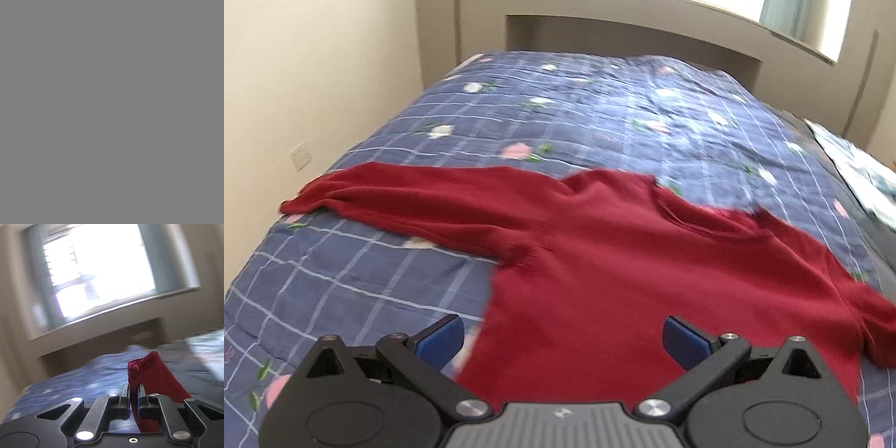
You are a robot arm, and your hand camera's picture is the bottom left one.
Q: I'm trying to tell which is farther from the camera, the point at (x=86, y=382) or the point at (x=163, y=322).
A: the point at (x=163, y=322)
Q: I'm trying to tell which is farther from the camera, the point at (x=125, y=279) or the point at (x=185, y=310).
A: the point at (x=125, y=279)
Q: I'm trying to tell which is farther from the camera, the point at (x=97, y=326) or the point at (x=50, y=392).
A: the point at (x=97, y=326)
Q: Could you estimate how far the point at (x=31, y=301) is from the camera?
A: 1.90 meters
